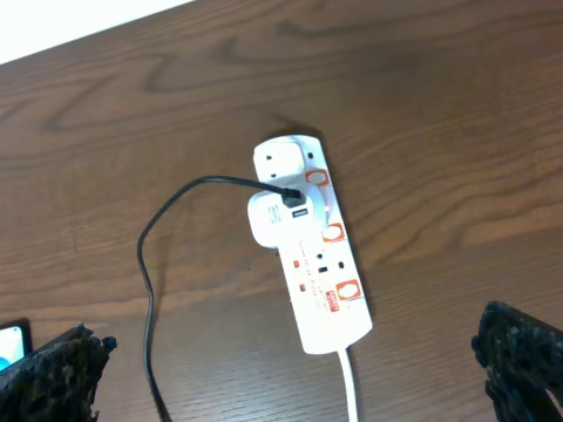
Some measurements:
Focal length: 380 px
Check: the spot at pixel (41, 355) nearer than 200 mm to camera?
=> Yes.
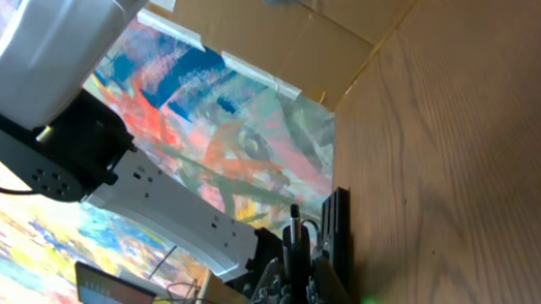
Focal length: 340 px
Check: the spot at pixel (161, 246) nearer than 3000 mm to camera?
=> Yes.
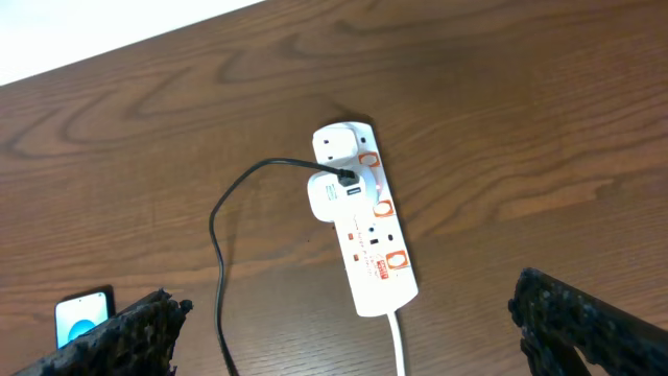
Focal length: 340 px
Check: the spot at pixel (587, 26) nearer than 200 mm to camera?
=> No.
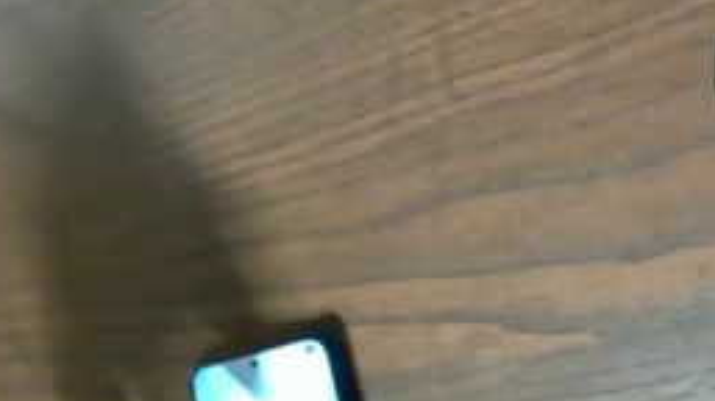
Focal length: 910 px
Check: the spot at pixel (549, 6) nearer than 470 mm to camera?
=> Yes.
